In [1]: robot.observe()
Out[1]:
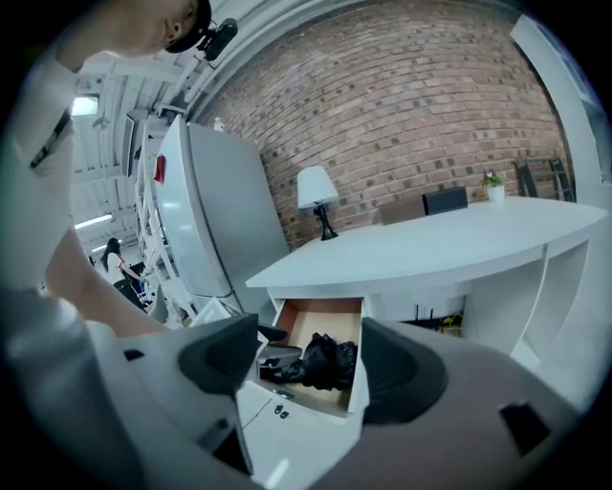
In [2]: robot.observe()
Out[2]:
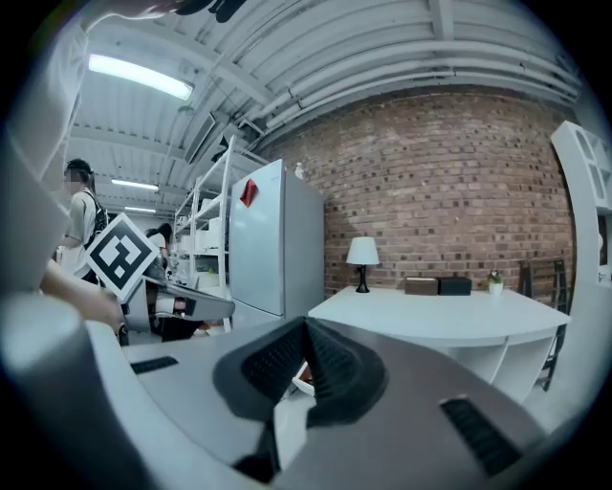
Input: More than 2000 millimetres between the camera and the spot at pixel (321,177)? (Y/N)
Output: N
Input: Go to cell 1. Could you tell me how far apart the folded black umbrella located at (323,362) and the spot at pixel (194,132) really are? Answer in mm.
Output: 990 millimetres
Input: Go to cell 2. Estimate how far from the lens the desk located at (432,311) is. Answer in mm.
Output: 509 millimetres
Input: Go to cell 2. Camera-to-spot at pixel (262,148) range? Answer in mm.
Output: 1910 millimetres
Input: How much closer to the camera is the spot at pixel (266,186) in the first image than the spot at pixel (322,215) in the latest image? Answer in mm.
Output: 275 millimetres
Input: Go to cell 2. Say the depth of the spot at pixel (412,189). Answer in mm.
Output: 870 millimetres
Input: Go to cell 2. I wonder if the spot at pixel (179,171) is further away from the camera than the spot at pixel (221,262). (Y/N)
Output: Y
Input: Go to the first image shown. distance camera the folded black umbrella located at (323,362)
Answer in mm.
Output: 291 millimetres
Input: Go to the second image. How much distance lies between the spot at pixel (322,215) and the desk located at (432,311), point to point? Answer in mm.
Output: 970 millimetres
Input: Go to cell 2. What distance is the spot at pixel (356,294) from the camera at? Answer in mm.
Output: 852 millimetres
